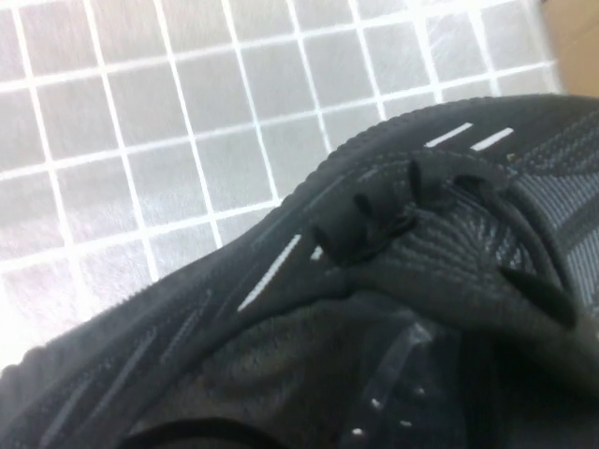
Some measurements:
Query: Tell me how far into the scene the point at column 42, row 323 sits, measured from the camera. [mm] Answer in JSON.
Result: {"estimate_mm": 300}
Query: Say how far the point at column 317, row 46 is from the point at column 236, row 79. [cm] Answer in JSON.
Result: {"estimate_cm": 5.6}
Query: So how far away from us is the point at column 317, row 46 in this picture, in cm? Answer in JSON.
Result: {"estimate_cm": 34.8}
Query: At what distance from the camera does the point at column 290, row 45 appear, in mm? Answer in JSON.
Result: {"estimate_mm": 345}
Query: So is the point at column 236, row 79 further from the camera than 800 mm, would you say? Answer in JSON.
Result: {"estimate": false}
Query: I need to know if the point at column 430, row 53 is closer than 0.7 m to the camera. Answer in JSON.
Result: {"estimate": true}
